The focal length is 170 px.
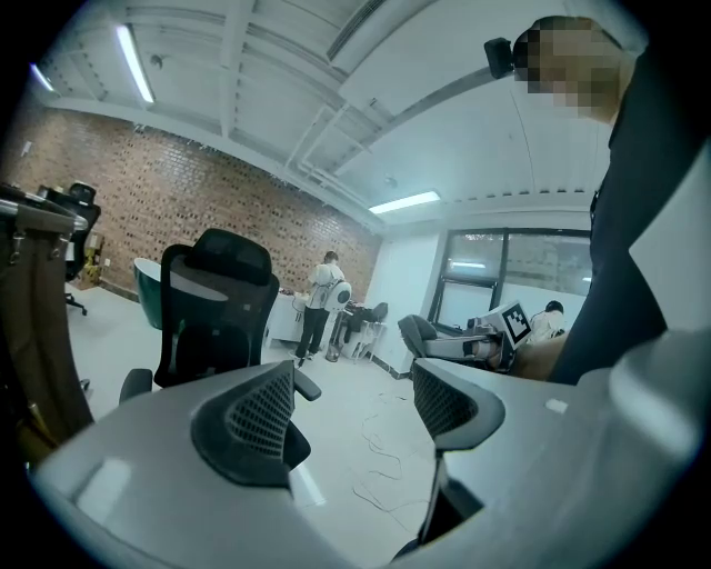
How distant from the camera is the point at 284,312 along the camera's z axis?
7.249ft

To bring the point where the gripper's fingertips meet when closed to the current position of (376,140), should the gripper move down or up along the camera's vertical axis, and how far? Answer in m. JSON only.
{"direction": "up", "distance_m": 1.657}

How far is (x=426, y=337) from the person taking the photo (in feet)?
0.737

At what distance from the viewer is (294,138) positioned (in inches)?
74.94

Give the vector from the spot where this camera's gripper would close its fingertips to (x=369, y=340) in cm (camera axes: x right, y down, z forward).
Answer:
(22.8, 95.1, 270.5)

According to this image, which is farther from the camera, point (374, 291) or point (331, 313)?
point (374, 291)

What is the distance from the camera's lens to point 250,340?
684mm

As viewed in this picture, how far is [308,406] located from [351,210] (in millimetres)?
3117

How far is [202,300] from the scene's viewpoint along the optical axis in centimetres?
52.7

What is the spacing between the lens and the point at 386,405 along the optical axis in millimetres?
1685

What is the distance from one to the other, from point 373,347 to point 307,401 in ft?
5.971

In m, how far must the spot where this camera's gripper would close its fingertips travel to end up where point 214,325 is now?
0.753

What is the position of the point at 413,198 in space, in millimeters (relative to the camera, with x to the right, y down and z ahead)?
(757, -1103, 1995)

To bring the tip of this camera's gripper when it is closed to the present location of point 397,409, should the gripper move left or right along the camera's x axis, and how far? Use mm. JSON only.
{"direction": "right", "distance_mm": 468}

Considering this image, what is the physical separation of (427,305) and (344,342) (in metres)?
1.525

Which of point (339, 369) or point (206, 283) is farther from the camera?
point (339, 369)

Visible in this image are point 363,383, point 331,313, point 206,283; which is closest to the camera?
point 206,283

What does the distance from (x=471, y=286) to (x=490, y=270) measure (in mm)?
378

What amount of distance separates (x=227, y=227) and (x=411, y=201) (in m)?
2.637

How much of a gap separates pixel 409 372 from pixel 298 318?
204.6 centimetres

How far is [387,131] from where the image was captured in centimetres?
142.5

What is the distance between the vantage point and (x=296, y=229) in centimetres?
263.3

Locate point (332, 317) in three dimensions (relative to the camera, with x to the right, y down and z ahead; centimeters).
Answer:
(-36.1, 54.3, 258.7)

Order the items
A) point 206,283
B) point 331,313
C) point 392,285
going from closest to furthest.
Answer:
point 206,283
point 331,313
point 392,285

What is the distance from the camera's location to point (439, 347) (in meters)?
0.213

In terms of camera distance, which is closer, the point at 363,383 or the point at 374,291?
the point at 363,383

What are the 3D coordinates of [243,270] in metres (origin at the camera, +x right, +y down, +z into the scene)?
(-0.473, -0.051, 0.634)
